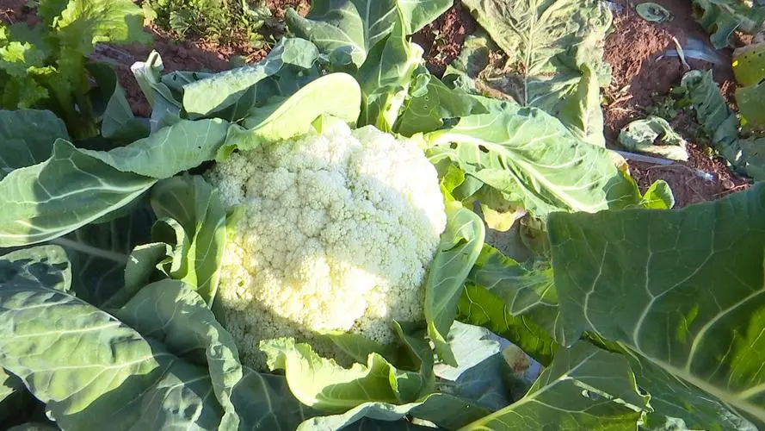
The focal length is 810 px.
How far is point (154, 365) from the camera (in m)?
0.51
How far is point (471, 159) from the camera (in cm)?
69.0
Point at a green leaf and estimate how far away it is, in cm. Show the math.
Pixel: (533, 161)
Opposite edges: (425, 135), (637, 196)
Size in the image = √((637 − 425)² + (196 − 135)²) = 221 px
Physical size ≈ 18.9 cm
Depth = focal length × physical size ÷ size in the image = 810 × 18.9 ÷ 221 = 69.3 cm
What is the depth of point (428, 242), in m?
0.59
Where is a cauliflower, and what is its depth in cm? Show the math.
Pixel: (328, 237)
Opposite edges: (226, 320), (424, 156)
Size in the image = √((424 − 226)² + (320 − 156)²) = 257 px
Physical size ≈ 18.0 cm
Depth = focal length × physical size ÷ size in the image = 810 × 18.0 ÷ 257 = 56.7 cm
